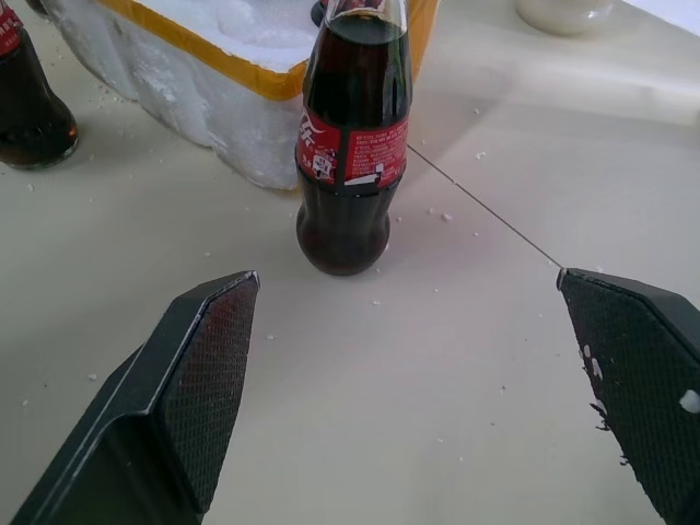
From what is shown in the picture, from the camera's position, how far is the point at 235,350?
86 millimetres

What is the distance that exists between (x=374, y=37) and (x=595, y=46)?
0.452 m

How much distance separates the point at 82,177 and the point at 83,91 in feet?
0.319

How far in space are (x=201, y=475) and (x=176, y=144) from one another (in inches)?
11.84

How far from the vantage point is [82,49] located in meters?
0.318

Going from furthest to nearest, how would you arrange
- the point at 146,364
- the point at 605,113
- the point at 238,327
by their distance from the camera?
the point at 605,113 → the point at 238,327 → the point at 146,364

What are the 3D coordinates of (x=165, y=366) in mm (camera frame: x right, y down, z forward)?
(-26, 15, 63)

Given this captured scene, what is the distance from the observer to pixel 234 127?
0.252 meters

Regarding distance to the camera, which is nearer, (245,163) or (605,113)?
(245,163)

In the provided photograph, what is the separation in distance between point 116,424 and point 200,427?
0.015 m

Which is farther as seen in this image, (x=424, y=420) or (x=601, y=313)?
(x=424, y=420)

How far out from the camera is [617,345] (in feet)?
0.258

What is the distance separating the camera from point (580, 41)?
1.607ft

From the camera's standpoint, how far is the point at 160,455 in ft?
0.198

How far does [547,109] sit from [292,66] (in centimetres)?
30.1

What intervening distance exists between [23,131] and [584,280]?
329 mm

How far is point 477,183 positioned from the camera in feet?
1.117

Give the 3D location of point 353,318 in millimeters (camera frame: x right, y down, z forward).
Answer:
(6, 34, 261)

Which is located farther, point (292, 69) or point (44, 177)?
point (44, 177)

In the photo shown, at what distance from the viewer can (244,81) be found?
21.4 cm

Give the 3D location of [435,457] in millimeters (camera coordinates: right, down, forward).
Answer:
(47, 101, 221)

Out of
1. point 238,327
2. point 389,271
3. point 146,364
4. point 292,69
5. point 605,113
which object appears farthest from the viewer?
point 605,113

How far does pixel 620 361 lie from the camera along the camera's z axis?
0.253 feet
